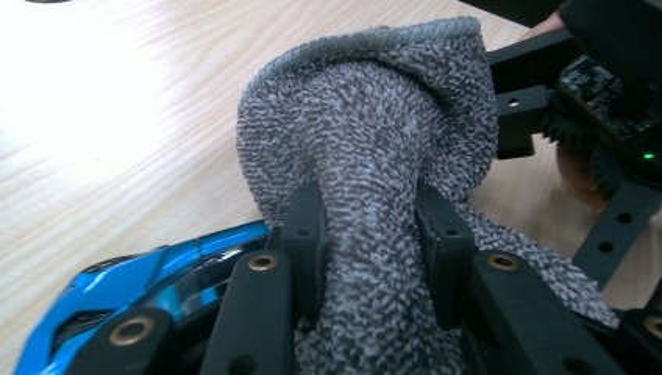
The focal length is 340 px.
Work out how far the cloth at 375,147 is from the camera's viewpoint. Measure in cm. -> About 8.5 cm
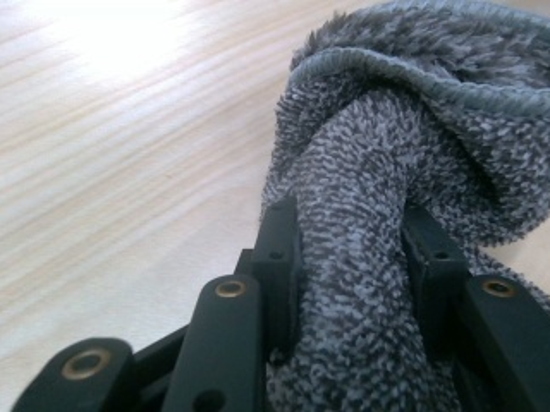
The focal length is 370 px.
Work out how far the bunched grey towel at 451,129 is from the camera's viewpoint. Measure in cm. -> About 7.7 cm
